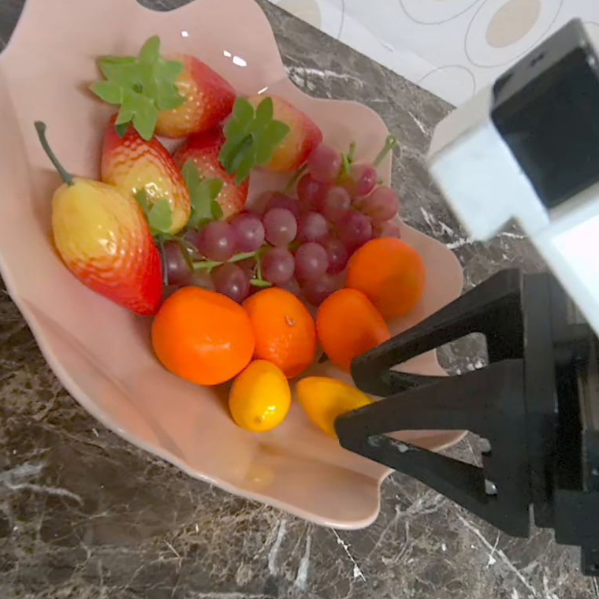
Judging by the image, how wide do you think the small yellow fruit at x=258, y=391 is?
28mm
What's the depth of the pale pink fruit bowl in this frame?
212mm
